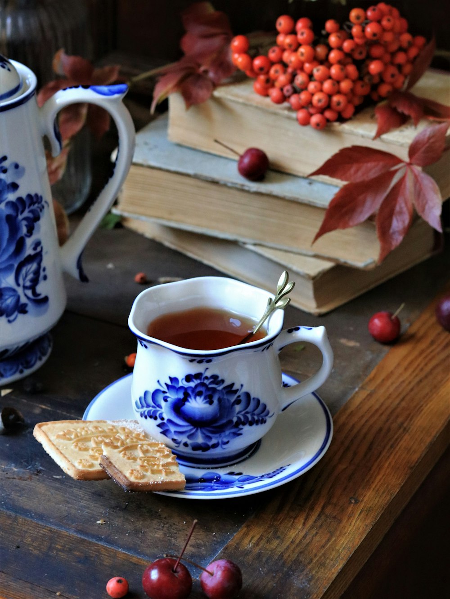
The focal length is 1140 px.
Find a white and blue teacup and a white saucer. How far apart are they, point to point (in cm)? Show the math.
White and blue teacup: at (214, 379), depth ≈ 61.3 cm
White saucer: at (257, 469), depth ≈ 63.7 cm
Gap in the image plane ≈ 5.7 cm
Depth gap = 63.7 - 61.3 = 2.4 cm
Total distance = √(gap in the image plane² + depth gap²) = √(5.7² + 2.4²) = 6.2 cm
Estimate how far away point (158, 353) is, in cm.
61.8
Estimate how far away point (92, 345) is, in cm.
76.4
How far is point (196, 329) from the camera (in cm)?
65.4
